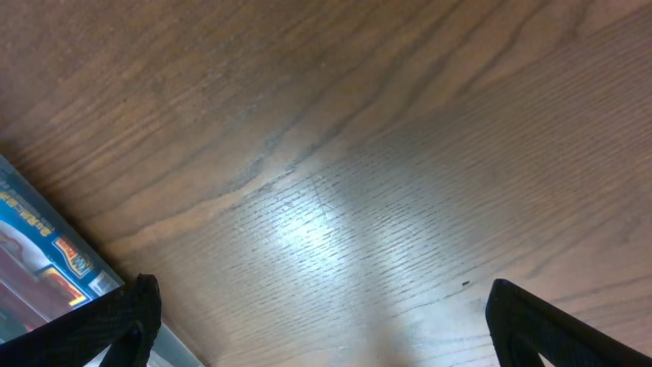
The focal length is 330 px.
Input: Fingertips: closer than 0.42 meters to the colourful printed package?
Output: Yes.
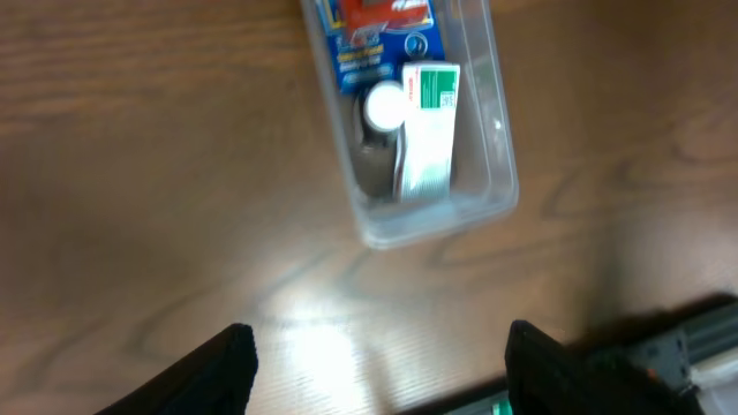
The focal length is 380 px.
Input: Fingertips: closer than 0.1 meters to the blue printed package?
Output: No.
